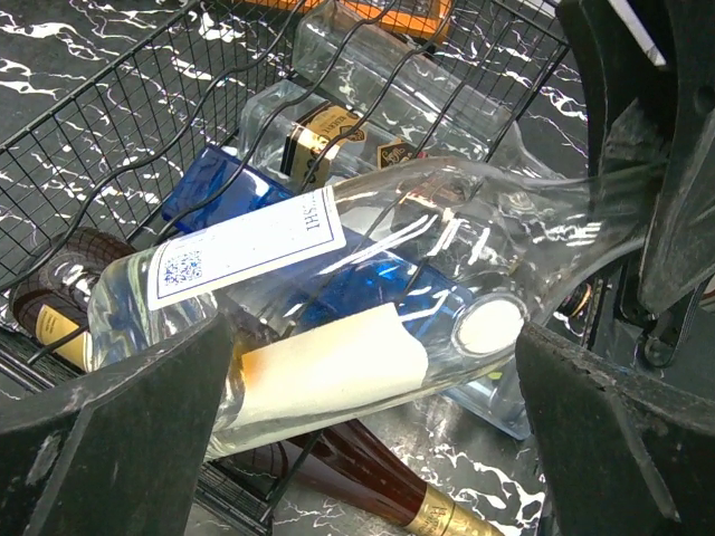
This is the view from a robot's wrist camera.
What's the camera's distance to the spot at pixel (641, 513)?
77 millimeters
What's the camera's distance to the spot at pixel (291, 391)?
156 millimeters
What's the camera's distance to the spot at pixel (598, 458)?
92 millimeters
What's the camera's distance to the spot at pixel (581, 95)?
510 millimeters
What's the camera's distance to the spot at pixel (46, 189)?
369 millimeters
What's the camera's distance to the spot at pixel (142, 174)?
386 millimeters
